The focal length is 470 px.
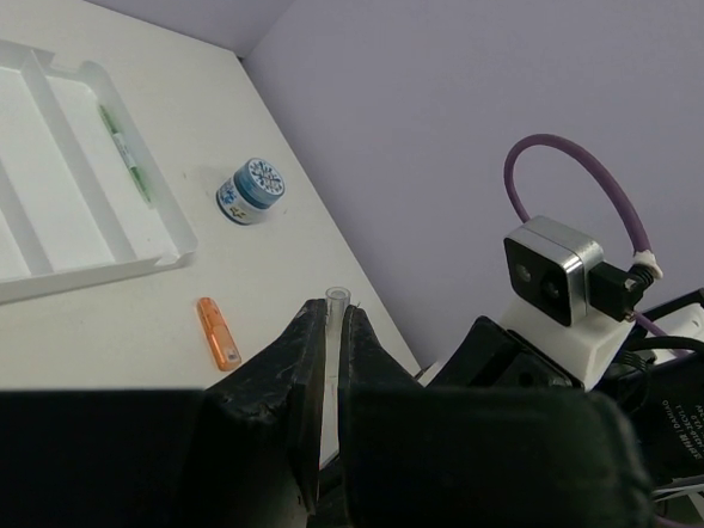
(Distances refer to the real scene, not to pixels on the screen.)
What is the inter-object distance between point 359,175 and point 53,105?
1.622 feet

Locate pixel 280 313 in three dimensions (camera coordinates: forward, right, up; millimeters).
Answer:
(612, -93, -64)

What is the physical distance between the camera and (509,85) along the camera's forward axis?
0.715m

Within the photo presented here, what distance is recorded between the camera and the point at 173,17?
756mm

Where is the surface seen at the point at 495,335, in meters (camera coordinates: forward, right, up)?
(0.229, 0.070, -0.035)

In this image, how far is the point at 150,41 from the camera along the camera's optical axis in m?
0.711

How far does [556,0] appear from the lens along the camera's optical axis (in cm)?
66.9

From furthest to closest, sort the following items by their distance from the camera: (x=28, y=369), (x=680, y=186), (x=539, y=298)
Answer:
(x=680, y=186) > (x=28, y=369) > (x=539, y=298)

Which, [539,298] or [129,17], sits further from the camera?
[129,17]

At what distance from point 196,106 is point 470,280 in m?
0.517

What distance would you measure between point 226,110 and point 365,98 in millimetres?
241

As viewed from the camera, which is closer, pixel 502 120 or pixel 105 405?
pixel 105 405

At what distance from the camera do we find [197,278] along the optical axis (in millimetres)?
537

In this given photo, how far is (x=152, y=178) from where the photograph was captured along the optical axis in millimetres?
539

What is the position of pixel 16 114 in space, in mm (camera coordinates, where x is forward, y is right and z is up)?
(468, -337, 151)

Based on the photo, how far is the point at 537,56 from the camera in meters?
0.692

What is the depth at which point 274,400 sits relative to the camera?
0.242 ft

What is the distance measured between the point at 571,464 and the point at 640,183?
29.33 inches

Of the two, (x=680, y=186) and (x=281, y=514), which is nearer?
(x=281, y=514)

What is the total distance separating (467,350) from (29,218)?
403 mm

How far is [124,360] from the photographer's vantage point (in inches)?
16.63

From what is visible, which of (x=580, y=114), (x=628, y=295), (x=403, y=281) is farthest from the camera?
(x=403, y=281)

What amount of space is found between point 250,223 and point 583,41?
1.774ft
